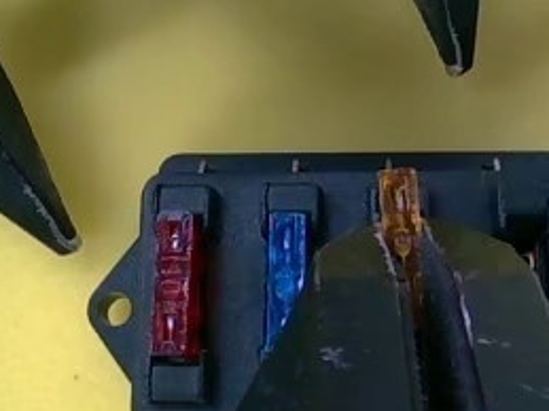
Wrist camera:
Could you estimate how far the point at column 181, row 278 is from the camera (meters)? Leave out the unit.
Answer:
0.118
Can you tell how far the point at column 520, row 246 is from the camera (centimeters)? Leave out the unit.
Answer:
12.3
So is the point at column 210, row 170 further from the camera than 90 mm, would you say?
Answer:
Yes.
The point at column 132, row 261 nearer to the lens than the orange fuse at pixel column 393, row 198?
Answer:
No.
